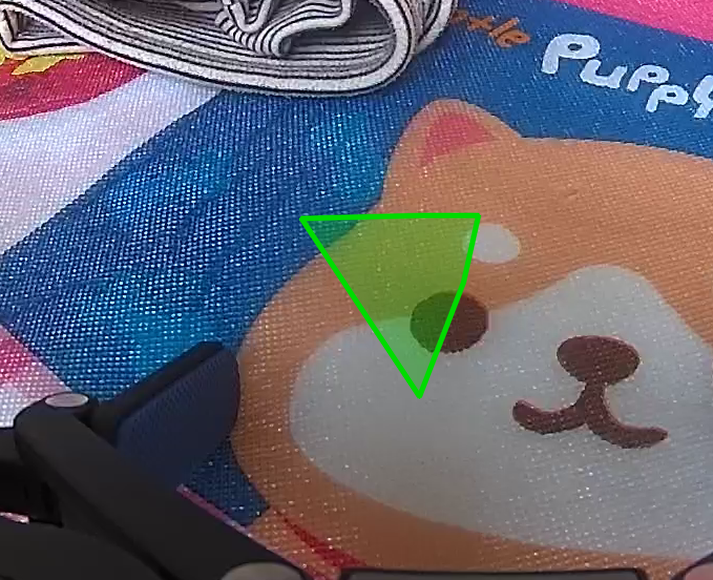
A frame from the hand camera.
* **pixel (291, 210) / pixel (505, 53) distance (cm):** 8.7
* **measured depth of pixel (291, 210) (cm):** 19.1
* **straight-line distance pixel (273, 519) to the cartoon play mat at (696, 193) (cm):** 12.4
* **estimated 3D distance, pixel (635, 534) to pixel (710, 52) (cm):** 16.0
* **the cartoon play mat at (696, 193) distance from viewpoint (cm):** 17.9
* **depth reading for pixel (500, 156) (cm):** 19.6
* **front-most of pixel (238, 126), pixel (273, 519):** pixel (273, 519)
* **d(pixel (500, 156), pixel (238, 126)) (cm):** 7.4
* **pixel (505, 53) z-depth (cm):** 22.7
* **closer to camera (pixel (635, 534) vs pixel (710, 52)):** pixel (635, 534)
